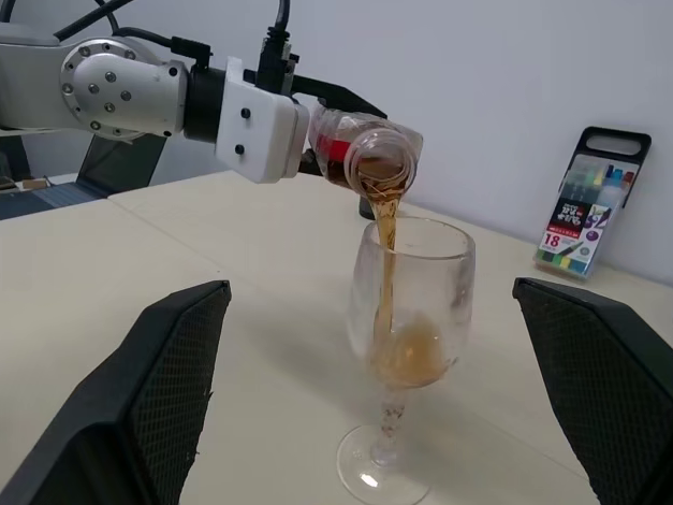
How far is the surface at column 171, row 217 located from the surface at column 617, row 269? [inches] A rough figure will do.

~25 inches

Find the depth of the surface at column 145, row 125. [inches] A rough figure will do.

I'd estimate 10 inches.

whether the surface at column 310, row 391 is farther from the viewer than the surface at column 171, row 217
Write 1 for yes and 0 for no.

0

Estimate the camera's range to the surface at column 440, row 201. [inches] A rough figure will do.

I'd say 28 inches.

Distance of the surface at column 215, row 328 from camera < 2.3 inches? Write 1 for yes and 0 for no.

0

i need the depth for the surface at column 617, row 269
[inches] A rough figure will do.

Approximately 23 inches.

